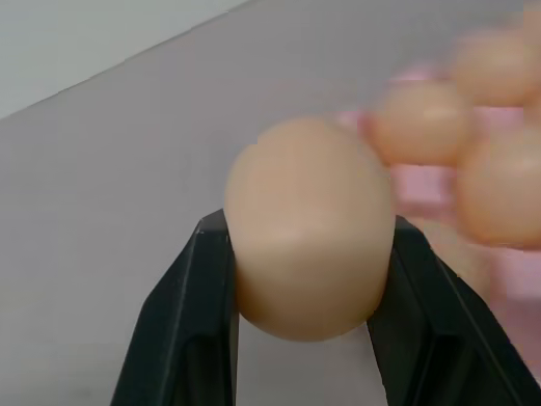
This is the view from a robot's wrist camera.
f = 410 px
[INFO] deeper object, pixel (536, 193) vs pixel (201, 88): pixel (201, 88)
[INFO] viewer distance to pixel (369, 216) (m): 0.072
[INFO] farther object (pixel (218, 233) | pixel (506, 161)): pixel (506, 161)
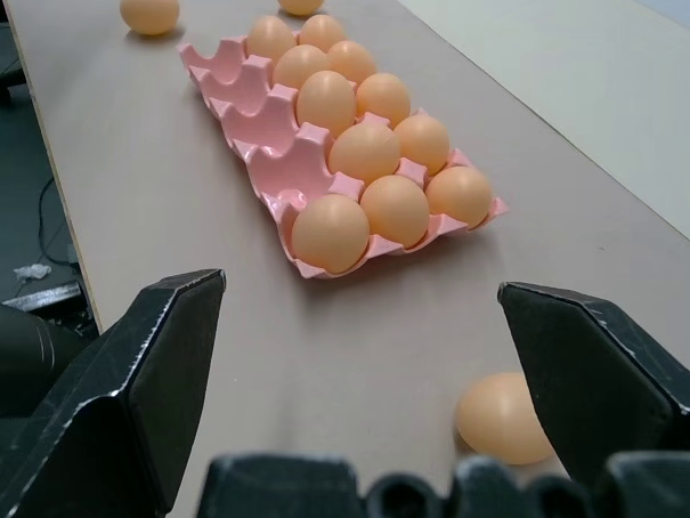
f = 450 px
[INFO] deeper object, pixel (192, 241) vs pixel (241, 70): pixel (241, 70)
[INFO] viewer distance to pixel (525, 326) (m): 0.094
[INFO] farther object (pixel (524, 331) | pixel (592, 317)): pixel (524, 331)
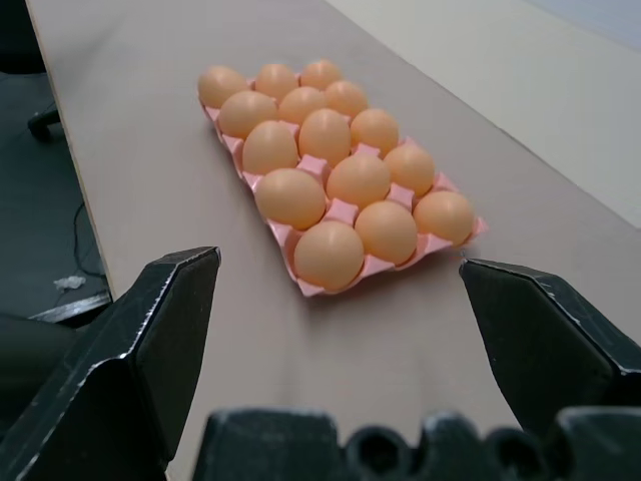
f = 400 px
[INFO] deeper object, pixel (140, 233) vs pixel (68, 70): pixel (68, 70)
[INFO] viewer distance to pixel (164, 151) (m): 0.336
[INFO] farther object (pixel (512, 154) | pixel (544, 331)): pixel (512, 154)
